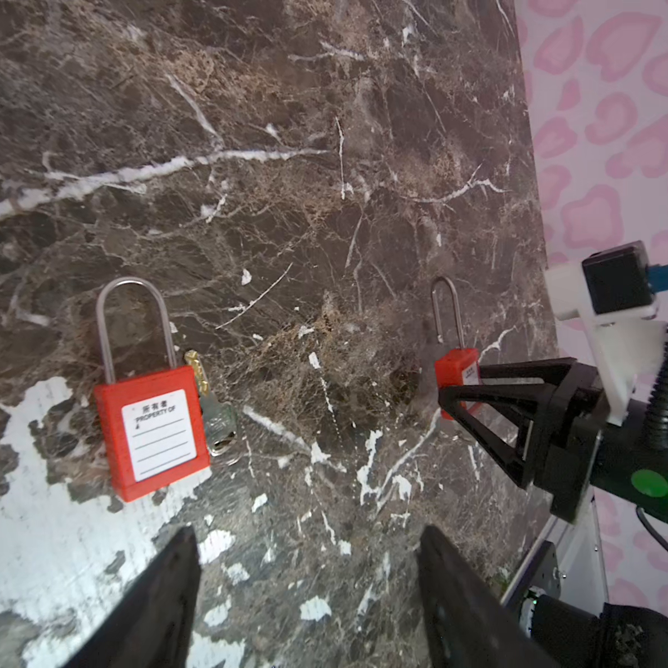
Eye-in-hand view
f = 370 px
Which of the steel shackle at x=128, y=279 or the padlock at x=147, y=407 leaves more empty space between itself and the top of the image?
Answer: the padlock
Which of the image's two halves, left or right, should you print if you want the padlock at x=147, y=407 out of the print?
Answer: right
